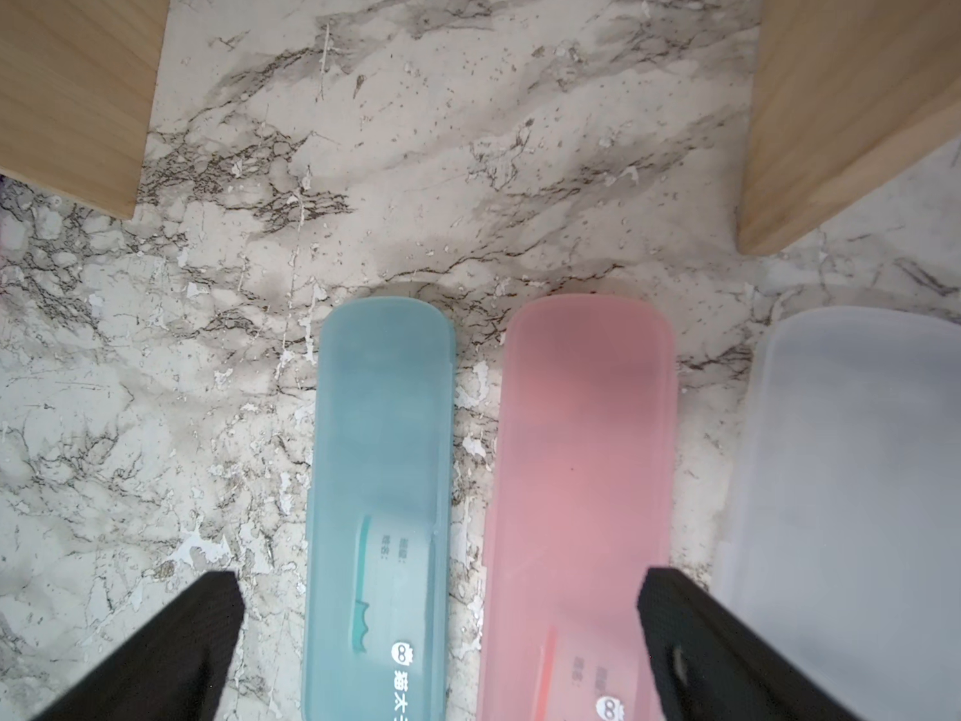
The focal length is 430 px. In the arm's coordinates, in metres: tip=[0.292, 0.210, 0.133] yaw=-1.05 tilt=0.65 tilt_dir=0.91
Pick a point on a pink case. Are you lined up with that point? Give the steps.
Pink case: at (576, 526)
Where the gripper would land if it went straight down: (499, 497)
Offset right in the picture ≈ 0.036 m
Offset up in the picture ≈ -0.008 m
Picture right, in the arm's axes = (cos(yaw), sin(yaw)) = (cos(-1.05), sin(-1.05)) = (0.498, -0.867)
Picture up, in the arm's axes = (-sin(yaw), cos(yaw)) = (0.867, 0.498)
Move = offset right · picture right + offset up · picture up = 0.036 · (0.498, -0.867) + (-0.008) · (0.867, 0.498) = (0.011, -0.035) m
New position = tip + move = (0.292, 0.210) + (0.011, -0.035) = (0.303, 0.175) m
Distance to move = √(0.011² + (-0.035)²) = 0.037 m
Lined up (within 0.02 m)? 0.037 ≥ 0.02, so no
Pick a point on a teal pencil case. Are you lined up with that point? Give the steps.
Teal pencil case: at (379, 496)
Where the gripper would land if it went straight down: (499, 497)
Offset right in the picture ≈ -0.058 m
Offset up in the picture ≈ -0.001 m
Picture right, in the arm's axes = (cos(yaw), sin(yaw)) = (cos(-1.05), sin(-1.05)) = (0.498, -0.867)
Picture up, in the arm's axes = (-sin(yaw), cos(yaw)) = (0.867, 0.498)
Move = offset right · picture right + offset up · picture up = -0.058 · (0.498, -0.867) + (-0.001) · (0.867, 0.498) = (-0.030, 0.050) m
New position = tip + move = (0.292, 0.210) + (-0.030, 0.050) = (0.262, 0.260) m
Distance to move = √((-0.030)² + 0.050²) = 0.058 m
Lined up (within 0.02 m)? 0.058 ≥ 0.02, so no
